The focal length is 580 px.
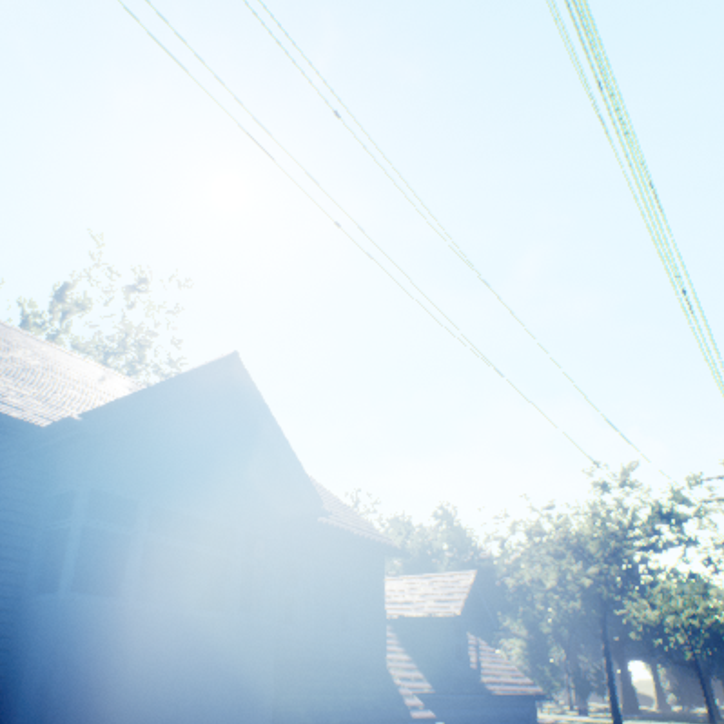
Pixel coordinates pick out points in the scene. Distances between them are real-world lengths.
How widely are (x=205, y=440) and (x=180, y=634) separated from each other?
3.15 meters

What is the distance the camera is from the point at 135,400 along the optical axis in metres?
7.96

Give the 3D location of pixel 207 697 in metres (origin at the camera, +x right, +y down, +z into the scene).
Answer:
(-2.34, 5.10, 8.15)

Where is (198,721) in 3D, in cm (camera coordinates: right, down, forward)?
(-241, 532, 789)

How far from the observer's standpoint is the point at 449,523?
74.7m

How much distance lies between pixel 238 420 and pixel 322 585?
4.90 m

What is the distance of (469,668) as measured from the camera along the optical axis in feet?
59.2

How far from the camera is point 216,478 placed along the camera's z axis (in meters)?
9.66

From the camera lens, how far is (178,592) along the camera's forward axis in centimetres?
1890

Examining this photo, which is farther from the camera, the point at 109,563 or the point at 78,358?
the point at 78,358

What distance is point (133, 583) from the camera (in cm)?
767

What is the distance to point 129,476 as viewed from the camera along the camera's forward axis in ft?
26.8

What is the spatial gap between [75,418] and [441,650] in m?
14.6

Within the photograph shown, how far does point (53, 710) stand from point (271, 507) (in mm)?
4998

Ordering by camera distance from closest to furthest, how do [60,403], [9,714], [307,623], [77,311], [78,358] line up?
[9,714] → [60,403] → [307,623] → [78,358] → [77,311]

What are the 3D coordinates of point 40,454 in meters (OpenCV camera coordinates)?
(-4.76, 1.40, 7.94)

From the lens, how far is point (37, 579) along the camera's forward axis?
7604 mm

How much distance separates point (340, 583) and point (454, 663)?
6845 mm

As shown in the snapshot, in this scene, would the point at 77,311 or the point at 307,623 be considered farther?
the point at 77,311

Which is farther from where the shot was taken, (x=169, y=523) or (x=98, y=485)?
(x=169, y=523)

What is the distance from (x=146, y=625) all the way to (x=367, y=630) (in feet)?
24.8

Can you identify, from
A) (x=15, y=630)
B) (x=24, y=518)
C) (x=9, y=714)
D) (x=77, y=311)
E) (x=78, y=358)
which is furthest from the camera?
(x=77, y=311)

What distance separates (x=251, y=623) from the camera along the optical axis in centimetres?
933
